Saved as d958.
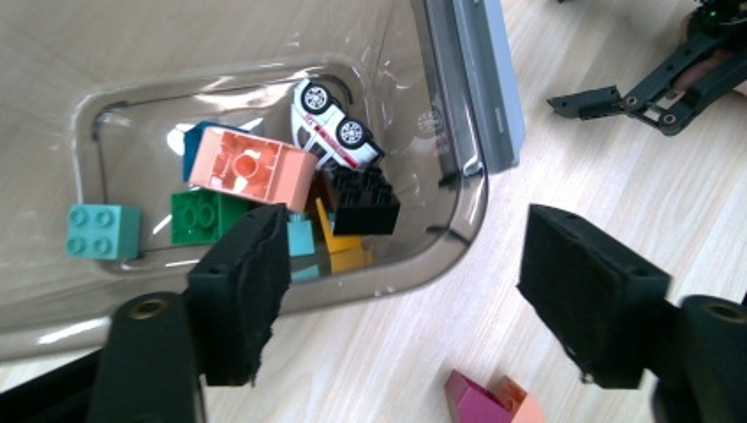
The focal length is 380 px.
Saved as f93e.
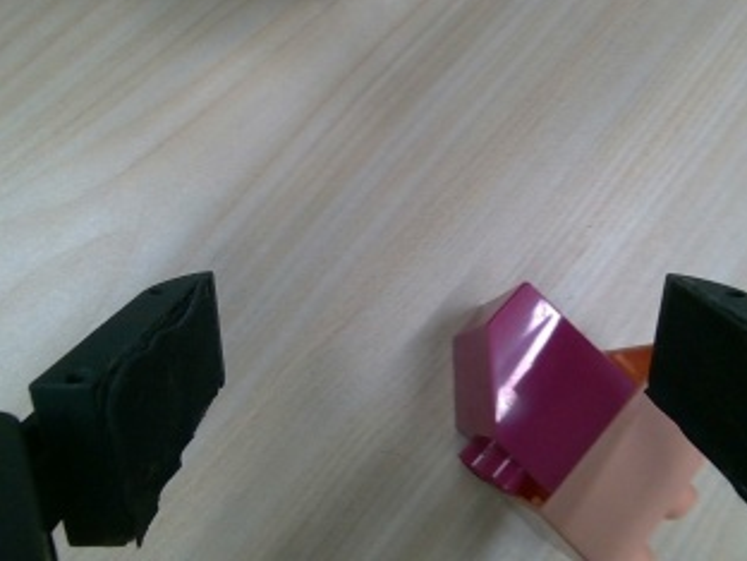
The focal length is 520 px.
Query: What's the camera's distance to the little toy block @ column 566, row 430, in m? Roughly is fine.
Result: 0.10 m
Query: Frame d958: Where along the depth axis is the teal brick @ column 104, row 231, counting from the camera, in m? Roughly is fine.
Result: 0.22 m
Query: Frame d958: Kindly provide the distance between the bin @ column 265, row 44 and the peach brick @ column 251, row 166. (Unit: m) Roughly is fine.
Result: 0.11 m
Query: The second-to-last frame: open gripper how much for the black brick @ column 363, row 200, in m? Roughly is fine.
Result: 0.03 m
